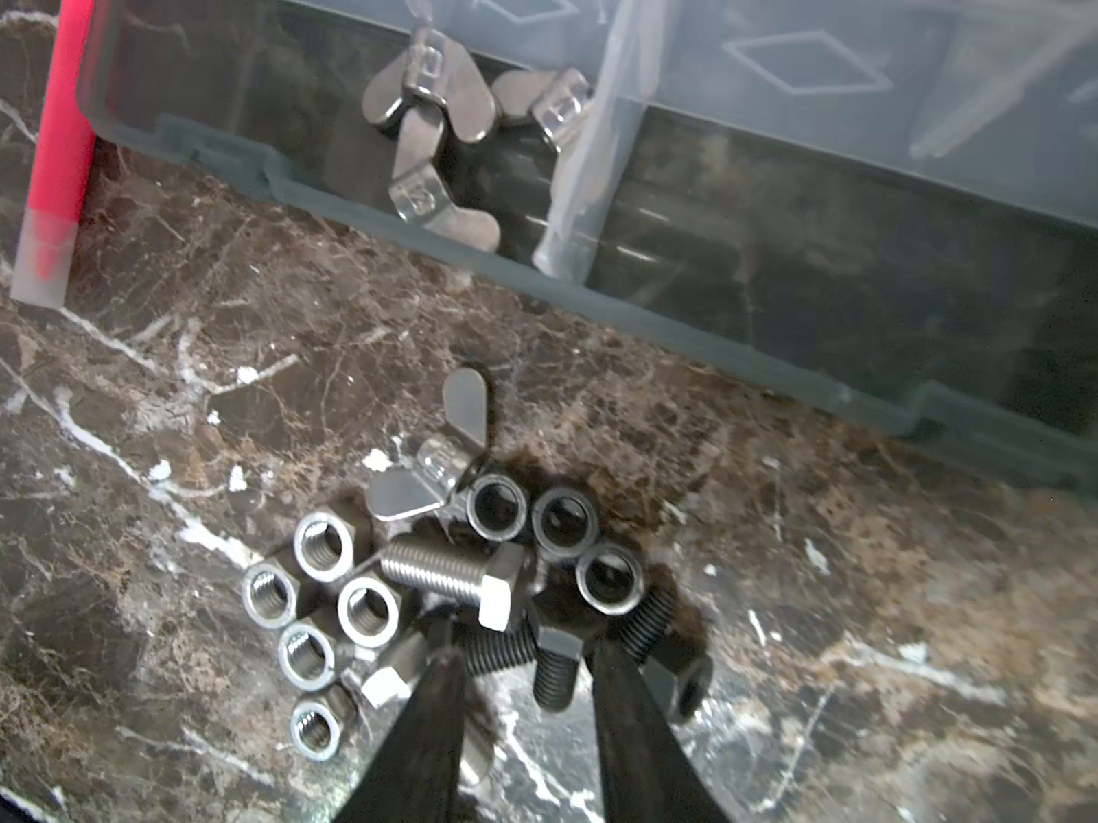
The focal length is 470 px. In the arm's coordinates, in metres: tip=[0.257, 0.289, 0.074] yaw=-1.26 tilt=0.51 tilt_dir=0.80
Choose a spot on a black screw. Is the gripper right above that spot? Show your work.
Black screw: at (555, 670)
Spot straight below the gripper: (568, 577)
Offset right in the picture ≈ -0.003 m
Offset up in the picture ≈ -0.026 m
Picture right, in the arm's axes = (cos(yaw), sin(yaw)) = (cos(-1.26), sin(-1.26)) = (0.306, -0.952)
Picture up, in the arm's axes = (-sin(yaw), cos(yaw)) = (0.952, 0.306)
Move = offset right * picture right + offset up * picture up = -0.003 * (0.306, -0.952) + (-0.026) * (0.952, 0.306) = (-0.026, -0.005) m
New position = tip + move = (0.257, 0.289) + (-0.026, -0.005) = (0.231, 0.284) m
Length of the move = sqrt((-0.026)^2 + (-0.005)^2) = 0.026 m
Lined up (within 0.02 m)? 0.026 >= 0.02, so no
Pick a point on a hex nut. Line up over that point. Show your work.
Hex nut: at (679, 666)
Spot straight below the gripper: (568, 577)
Offset right in the picture ≈ 0.033 m
Offset up in the picture ≈ -0.019 m
Picture right, in the arm's axes = (cos(yaw), sin(yaw)) = (cos(-1.26), sin(-1.26)) = (0.306, -0.952)
Picture up, in the arm's axes = (-sin(yaw), cos(yaw)) = (0.952, 0.306)
Move = offset right * picture right + offset up * picture up = 0.033 * (0.306, -0.952) + (-0.019) * (0.952, 0.306) = (-0.008, -0.037) m
New position = tip + move = (0.257, 0.289) + (-0.008, -0.037) = (0.249, 0.252) m
Length of the move = sqrt((-0.008)^2 + (-0.037)^2) = 0.038 m
Already lined up (within 0.02 m)? 0.038 >= 0.02, so no
